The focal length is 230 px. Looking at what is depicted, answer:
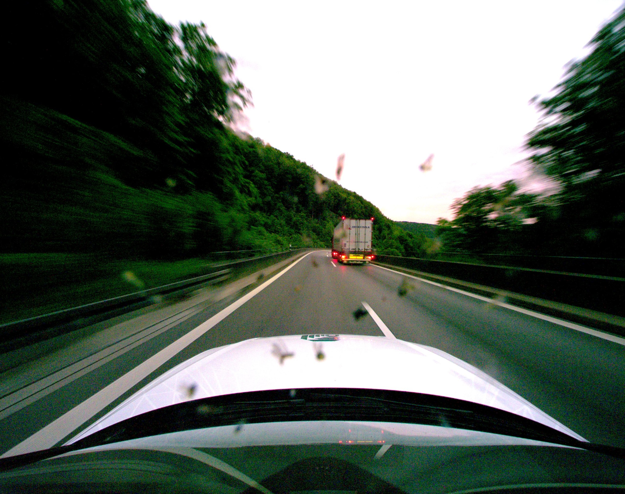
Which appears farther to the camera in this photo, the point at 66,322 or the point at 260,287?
the point at 260,287

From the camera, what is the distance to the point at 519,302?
592 centimetres

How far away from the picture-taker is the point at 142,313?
508 centimetres

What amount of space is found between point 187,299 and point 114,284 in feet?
6.42

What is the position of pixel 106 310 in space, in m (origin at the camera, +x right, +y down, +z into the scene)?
(-3.24, 0.99, 3.60)

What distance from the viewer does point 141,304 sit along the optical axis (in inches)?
165

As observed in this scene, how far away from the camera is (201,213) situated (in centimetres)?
1386

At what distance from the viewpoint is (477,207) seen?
27125 mm

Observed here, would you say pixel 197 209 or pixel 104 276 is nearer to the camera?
pixel 104 276

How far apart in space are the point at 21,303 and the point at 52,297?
754 mm

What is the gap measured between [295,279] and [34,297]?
7628 mm

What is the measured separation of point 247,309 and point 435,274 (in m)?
9.65

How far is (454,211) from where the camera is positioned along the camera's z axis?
26.9 m

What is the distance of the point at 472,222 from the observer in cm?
2941

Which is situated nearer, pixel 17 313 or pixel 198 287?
pixel 17 313

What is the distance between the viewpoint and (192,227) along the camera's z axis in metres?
12.9

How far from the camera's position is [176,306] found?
577 cm

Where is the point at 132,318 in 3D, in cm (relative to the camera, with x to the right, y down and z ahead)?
(-377, 147, 479)

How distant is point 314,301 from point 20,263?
6098 millimetres

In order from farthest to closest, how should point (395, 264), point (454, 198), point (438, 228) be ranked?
point (438, 228)
point (454, 198)
point (395, 264)

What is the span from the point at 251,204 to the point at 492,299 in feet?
194

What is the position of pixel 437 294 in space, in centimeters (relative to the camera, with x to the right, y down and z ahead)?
(380, 153, 737)

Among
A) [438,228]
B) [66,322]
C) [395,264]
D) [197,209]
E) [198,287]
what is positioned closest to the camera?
[66,322]
